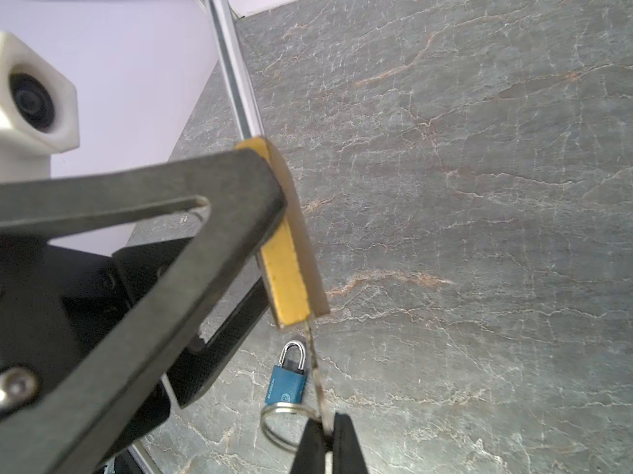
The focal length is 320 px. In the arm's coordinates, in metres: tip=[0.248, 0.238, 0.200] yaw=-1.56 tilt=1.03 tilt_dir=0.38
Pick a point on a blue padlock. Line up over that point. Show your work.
Blue padlock: pixel (288, 382)
Spot straight below the gripper: (454, 424)
Error right in the image: about -0.145 m
Error up in the image: about 0.035 m
Image right, in the arm's axes = (cos(yaw), sin(yaw)) = (cos(-1.56), sin(-1.56)) = (0.011, -1.000)
Image up, in the arm's axes = (-sin(yaw), cos(yaw)) = (1.000, 0.011)
Move = error right * image right + error up * image up = -0.145 * (0.011, -1.000) + 0.035 * (1.000, 0.011) = (0.033, 0.145) m
Goal = tip + move = (0.248, 0.238) + (0.033, 0.145) = (0.281, 0.383) m
Length of the move = sqrt(0.033^2 + 0.145^2) = 0.149 m
Lined up before the move (within 0.02 m)? 0.149 >= 0.02, so no
